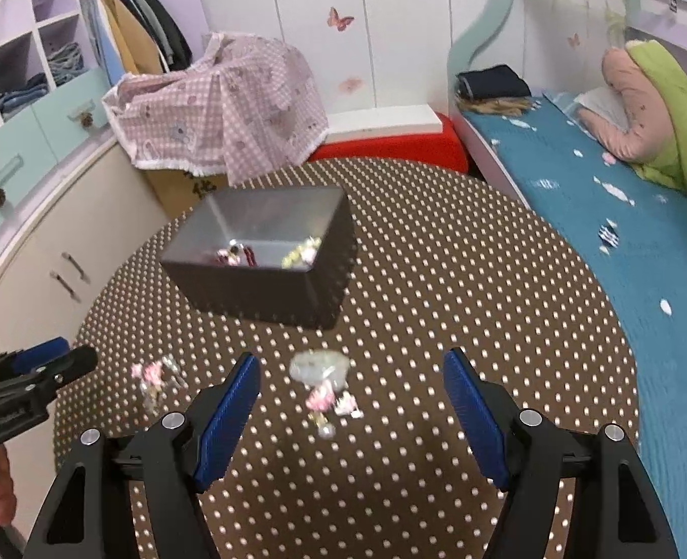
**Question:** Would you say the spot at pixel 408,364 or the spot at pixel 280,324 is farther from the camera? Answer in a sentence.
**Answer:** The spot at pixel 280,324 sits farther back.

**Question:** What is the depth value of the spot at pixel 316,79 (inches)? Tell me briefly.
**Answer:** About 53.0 inches.

**Question:** Depth to the spot at pixel 203,369, please. I need it in inches. Tell me briefly.
**Answer:** 9.2 inches.

**Question:** How far away does the spot at pixel 303,310 sit from the point where this was shot (inches)? Tell me briefly.
**Answer:** About 8.9 inches.

**Question:** How far is the spot at pixel 303,310 located from the spot at pixel 425,176 (inches)? Tell me briefly.
**Answer:** Best guess: 9.4 inches.

**Question:** So how far is the spot at pixel 187,186 from the spot at pixel 408,364 (inches)? Tell me briefly.
**Answer:** 42.2 inches

